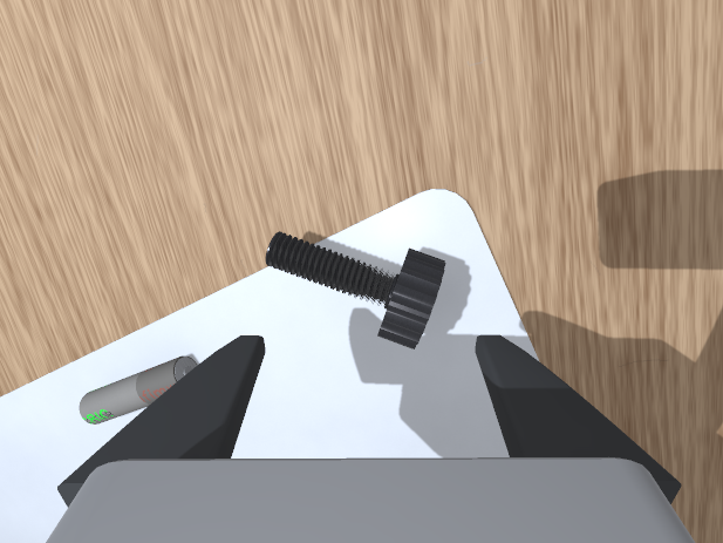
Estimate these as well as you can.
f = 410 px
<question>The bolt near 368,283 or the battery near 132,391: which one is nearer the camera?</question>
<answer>the bolt</answer>
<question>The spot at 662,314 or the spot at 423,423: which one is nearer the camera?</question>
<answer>the spot at 662,314</answer>
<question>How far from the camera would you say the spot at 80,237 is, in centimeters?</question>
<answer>21.7 centimeters</answer>
